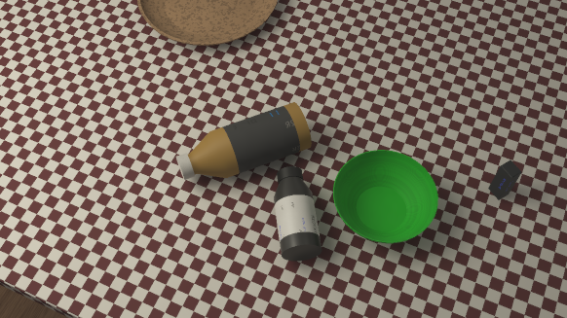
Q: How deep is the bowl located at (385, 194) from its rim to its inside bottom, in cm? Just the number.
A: 3.6
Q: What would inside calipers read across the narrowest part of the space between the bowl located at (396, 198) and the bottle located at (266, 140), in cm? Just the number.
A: 5.1
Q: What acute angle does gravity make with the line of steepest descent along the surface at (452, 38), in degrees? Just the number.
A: 90
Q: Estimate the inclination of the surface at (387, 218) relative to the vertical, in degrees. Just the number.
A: 90
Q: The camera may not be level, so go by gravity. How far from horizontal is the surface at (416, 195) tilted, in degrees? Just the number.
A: 44
